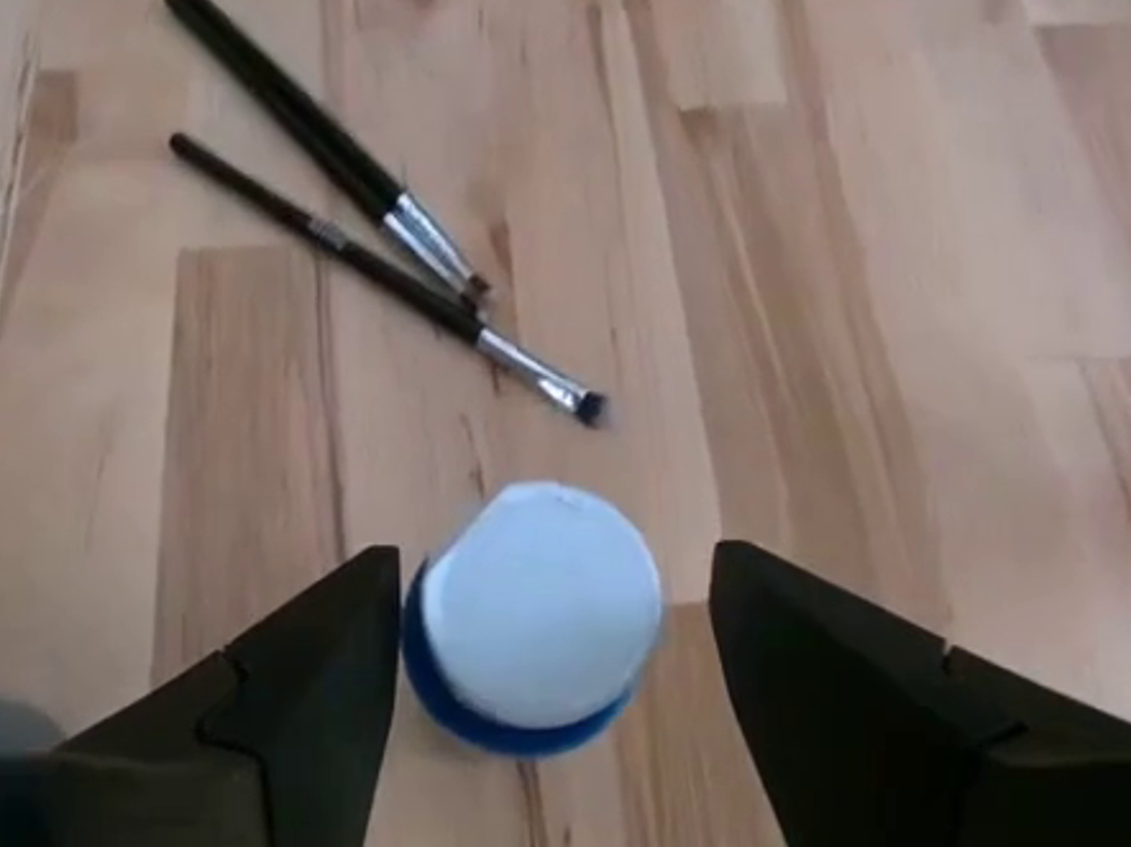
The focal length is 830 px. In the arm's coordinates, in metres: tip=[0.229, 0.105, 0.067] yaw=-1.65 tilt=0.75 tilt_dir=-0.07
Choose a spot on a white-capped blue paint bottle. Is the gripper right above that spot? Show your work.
White-capped blue paint bottle: pixel (533, 617)
Spot straight below the gripper: (573, 575)
Gap right in the picture ≈ -0.006 m
Gap up in the picture ≈ -0.009 m
Picture right, in the arm's axes = (cos(yaw), sin(yaw)) = (cos(-1.65), sin(-1.65)) = (-0.079, -0.997)
Picture up, in the arm's axes = (-sin(yaw), cos(yaw)) = (0.997, -0.079)
Move = gap right × picture right + gap up × picture up = -0.006 × (-0.079, -0.997) + (-0.009) × (0.997, -0.079) = (-0.008, 0.007) m
New position = tip + move = (0.229, 0.105) + (-0.008, 0.007) = (0.221, 0.112) m
Distance to move = √((-0.008)² + 0.007²) = 0.011 m
Lined up (within 0.02 m)? 0.011 < 0.02, so yes
